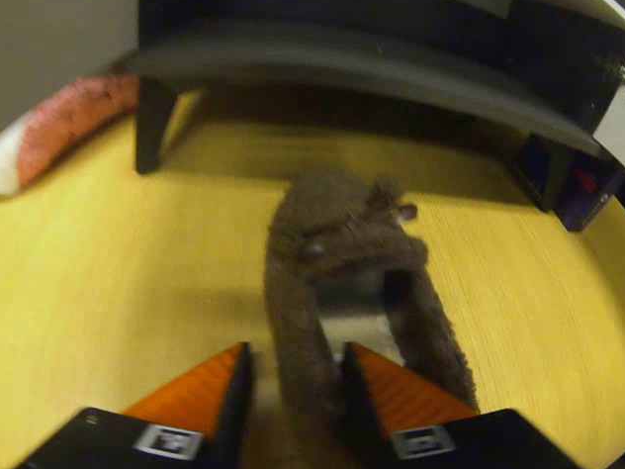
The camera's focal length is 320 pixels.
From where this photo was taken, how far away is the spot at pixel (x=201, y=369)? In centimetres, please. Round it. Roughly 12 cm.
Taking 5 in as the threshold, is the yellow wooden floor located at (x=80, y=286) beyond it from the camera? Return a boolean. True
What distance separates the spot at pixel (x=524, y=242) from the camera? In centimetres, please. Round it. Roughly 28 cm.
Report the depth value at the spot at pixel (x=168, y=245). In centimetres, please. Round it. Roughly 22 cm.
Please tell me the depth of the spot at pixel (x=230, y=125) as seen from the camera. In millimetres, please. Roughly 338 mm.
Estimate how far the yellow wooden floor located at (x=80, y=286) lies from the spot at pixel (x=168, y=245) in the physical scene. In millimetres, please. Roughly 79 mm.
